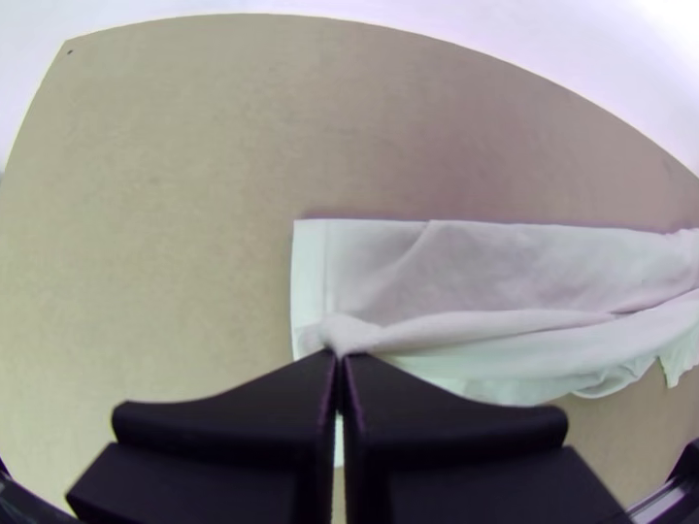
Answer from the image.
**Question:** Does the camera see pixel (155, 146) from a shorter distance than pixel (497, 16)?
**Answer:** yes

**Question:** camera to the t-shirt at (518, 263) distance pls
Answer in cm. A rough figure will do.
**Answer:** Approximately 24 centimetres.

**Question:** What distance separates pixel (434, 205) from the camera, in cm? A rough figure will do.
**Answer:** Somewhere near 24 centimetres.

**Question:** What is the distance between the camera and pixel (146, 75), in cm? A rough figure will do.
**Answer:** Estimated at 22 centimetres.

